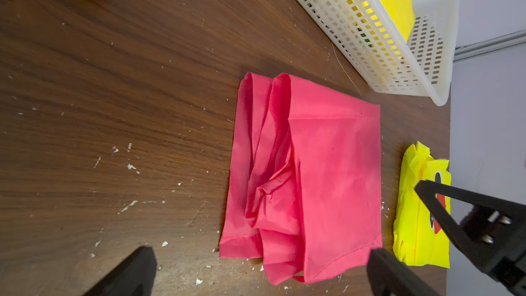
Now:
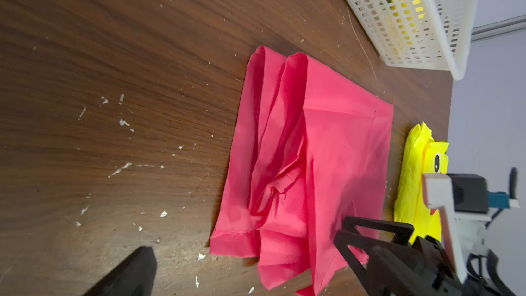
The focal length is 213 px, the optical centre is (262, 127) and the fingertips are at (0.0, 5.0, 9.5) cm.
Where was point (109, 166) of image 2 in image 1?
[119, 205]
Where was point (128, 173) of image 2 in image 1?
[135, 209]
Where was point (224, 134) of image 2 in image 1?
[218, 169]
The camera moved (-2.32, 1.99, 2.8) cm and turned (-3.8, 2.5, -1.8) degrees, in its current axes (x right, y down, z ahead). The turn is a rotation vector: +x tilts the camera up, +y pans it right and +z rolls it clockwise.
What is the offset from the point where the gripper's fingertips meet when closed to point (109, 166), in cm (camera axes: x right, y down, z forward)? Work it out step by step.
Match in image 1: (119, 205)
Lens distortion: small, but non-square pixels can throw off triangulation
Depth by eye ≈ 15.4 cm
Right of the camera ≈ -11.1 cm
Down from the camera ≈ 2.6 cm
From the fingertips = (right, down, depth) - fingertips = (-11.1, 2.6, 15.4) - (0.0, 5.0, 9.5) = (-11.1, -2.4, 5.9) cm
Would the fingertips close on that exact spot? no
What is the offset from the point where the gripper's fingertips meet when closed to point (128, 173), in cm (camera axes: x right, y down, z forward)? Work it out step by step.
Match in image 1: (135, 209)
Lens distortion: small, but non-square pixels can throw off triangulation
Depth by eye ≈ 16.2 cm
Right of the camera ≈ -10.2 cm
Down from the camera ≈ 3.2 cm
From the fingertips = (right, down, depth) - fingertips = (-10.2, 3.2, 16.2) - (0.0, 5.0, 9.5) = (-10.2, -1.8, 6.7) cm
Would the fingertips close on that exact spot? no
